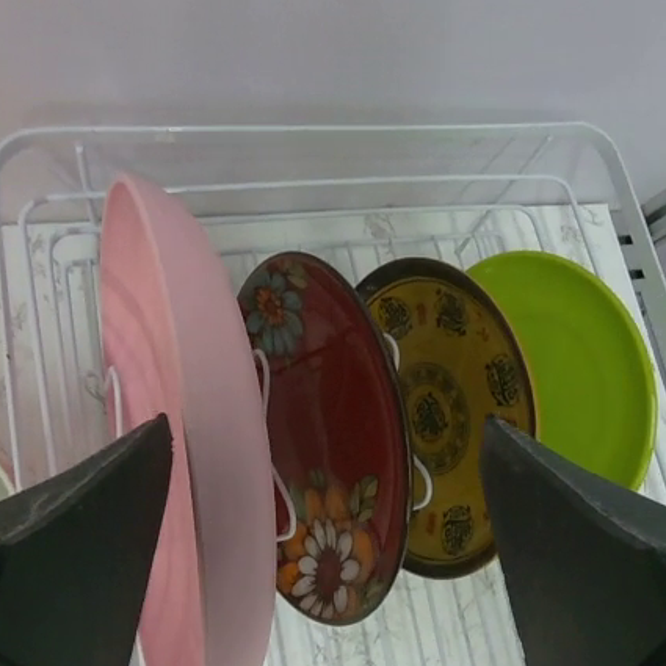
Prompt: How far must I translate sideways so my jaws align with the lime green plate at (575,331)? Answer in cm.
Response: 11.6 cm to the right

Prompt: Estimate the straight-line distance from the gripper tips to the pink plate at (174,339). Answer in cm.
Response: about 4.2 cm

Prompt: Quick check: fingertips to the lime green plate at (575,331), along the approach axis, how far? Answer in cm.
Response: about 10.8 cm

